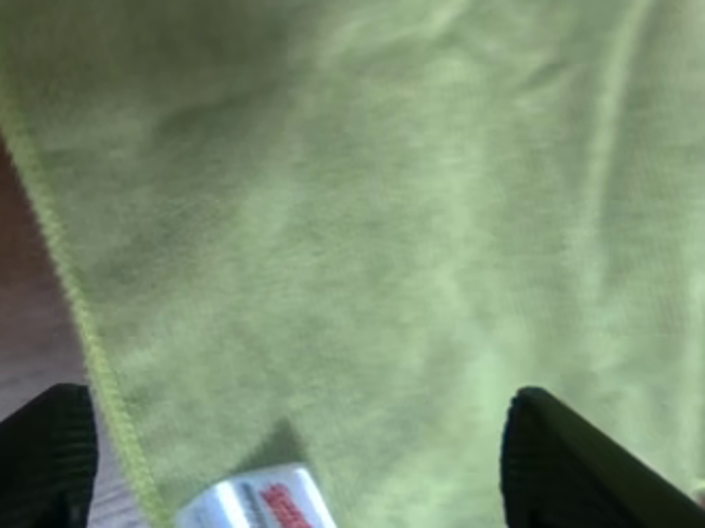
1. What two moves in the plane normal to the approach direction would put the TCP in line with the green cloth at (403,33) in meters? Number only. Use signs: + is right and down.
[+0.03, -0.03]
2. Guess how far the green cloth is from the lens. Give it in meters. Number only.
0.18
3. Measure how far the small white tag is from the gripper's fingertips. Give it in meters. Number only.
0.09
